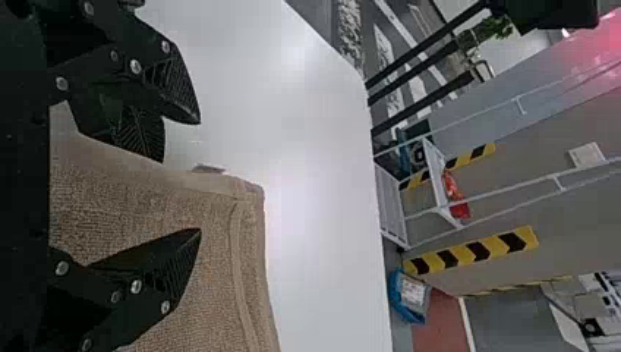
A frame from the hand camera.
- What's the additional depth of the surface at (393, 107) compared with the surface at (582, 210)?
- 1.77 meters.
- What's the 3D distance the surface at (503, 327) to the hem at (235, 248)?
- 3.69 meters.
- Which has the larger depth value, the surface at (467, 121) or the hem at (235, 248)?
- The surface at (467, 121).
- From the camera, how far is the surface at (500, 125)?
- 2.09 meters.
